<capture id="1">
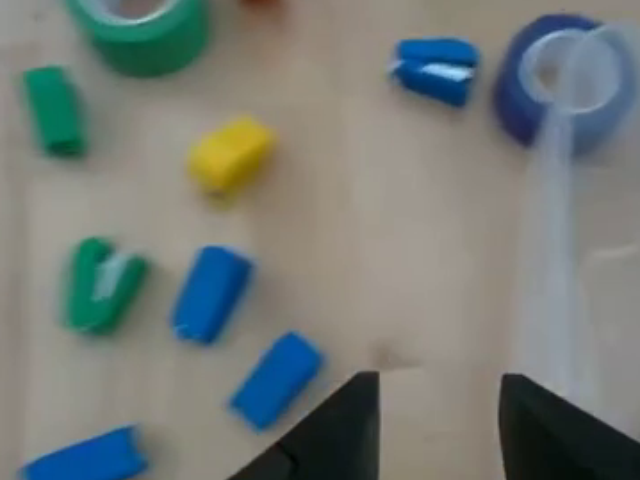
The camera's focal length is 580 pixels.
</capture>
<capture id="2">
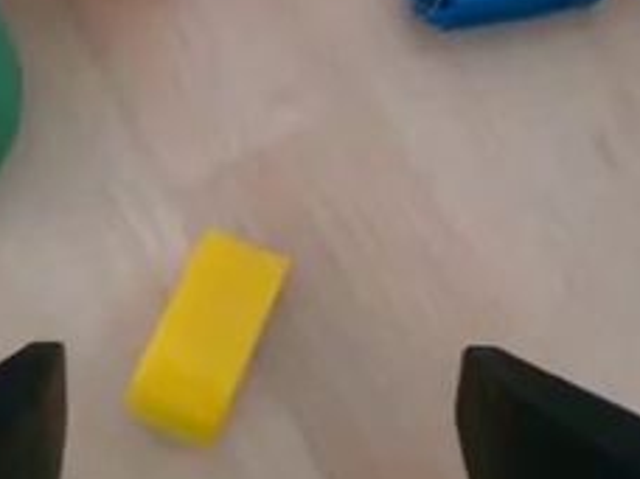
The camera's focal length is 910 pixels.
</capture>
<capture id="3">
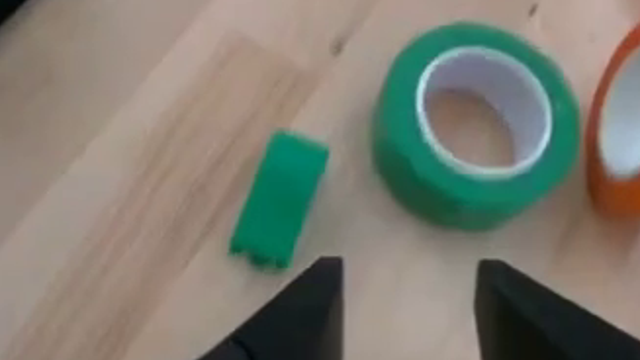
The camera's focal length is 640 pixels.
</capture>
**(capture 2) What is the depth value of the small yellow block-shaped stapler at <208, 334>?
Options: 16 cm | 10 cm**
16 cm

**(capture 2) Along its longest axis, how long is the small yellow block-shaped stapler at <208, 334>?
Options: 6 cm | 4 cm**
4 cm

